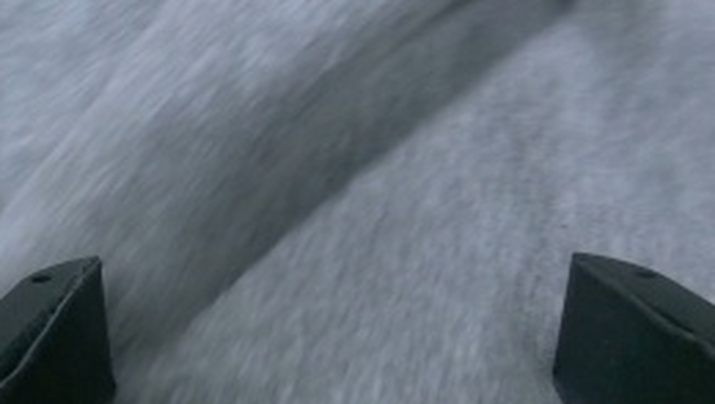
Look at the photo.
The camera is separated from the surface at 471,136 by 12.0 cm.
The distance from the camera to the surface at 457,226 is 10.5 cm.
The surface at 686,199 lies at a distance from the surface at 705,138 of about 1.7 cm.
